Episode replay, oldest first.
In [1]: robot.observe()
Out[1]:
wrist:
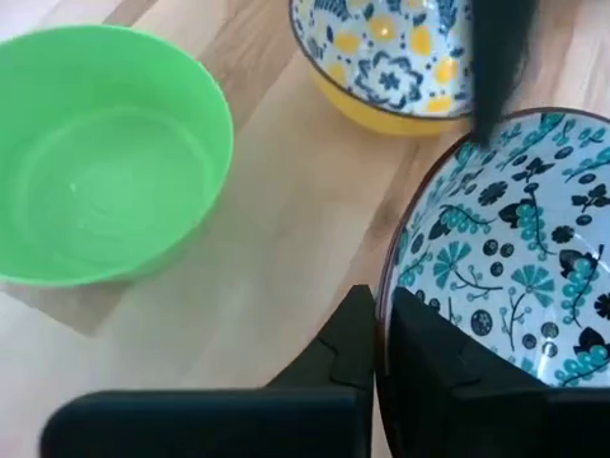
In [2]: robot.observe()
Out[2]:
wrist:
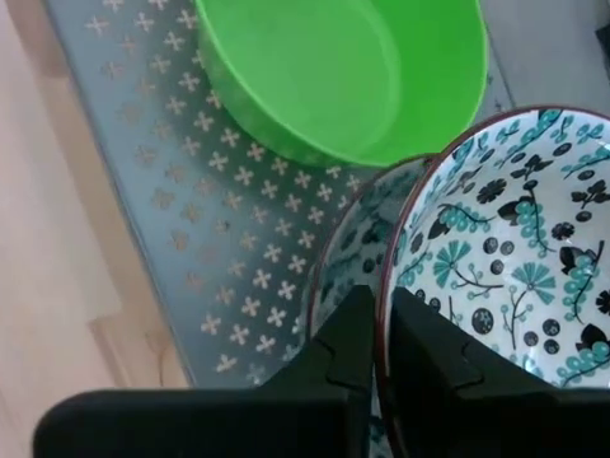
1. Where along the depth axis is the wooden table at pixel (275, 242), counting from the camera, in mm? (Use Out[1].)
~211 millimeters
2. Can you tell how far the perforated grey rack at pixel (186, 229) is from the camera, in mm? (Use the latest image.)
~156 millimeters
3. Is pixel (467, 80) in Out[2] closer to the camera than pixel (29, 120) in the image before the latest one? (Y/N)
Y
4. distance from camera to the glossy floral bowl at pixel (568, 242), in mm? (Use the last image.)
~147 millimeters
